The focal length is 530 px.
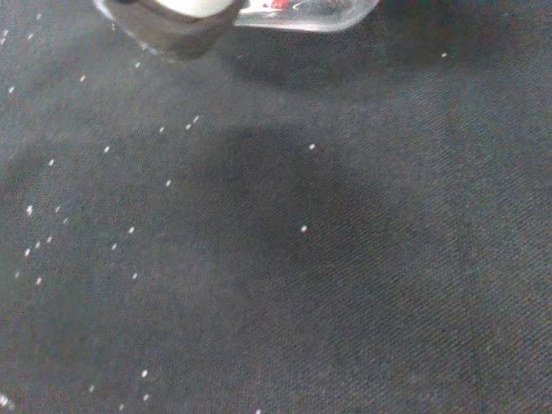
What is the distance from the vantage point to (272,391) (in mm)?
116

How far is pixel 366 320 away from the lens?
120 mm

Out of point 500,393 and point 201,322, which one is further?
point 201,322

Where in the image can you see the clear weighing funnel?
(303,13)

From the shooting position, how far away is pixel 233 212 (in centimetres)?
13.8

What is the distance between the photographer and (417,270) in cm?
12.4

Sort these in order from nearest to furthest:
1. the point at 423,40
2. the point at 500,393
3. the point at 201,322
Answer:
the point at 500,393
the point at 201,322
the point at 423,40

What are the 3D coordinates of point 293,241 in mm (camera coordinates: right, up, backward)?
(4, -8, -132)

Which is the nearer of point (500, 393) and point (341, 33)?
point (500, 393)

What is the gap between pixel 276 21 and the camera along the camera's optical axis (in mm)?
162

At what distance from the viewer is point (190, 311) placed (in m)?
0.128

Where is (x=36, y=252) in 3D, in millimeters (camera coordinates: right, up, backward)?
(-64, -12, -142)

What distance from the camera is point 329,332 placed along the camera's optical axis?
0.395 ft

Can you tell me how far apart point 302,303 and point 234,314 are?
0.054 feet

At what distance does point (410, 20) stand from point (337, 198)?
5.9cm

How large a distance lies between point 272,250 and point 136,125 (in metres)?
0.059

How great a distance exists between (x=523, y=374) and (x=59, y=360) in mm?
104

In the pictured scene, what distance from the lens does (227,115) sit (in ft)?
0.504
